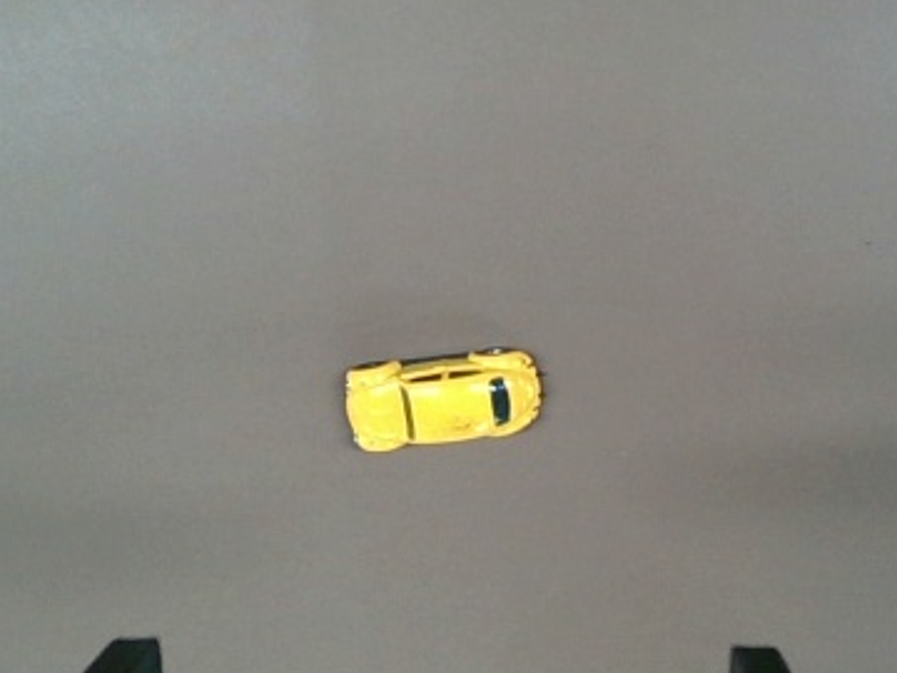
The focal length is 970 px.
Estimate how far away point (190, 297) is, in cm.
54.0
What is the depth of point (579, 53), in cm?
50.8
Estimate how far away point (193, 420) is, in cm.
55.3
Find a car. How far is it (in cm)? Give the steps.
Position in the image: (439, 405)
Opposite edges: (348, 411), (540, 387)
Size in the image = √((540 - 348)² + (411 - 387)²) = 193 px
Actual size ≈ 10.6 cm
Depth = focal length · actual size / size in the image = 970 · 10.6 / 193 = 53.3 cm
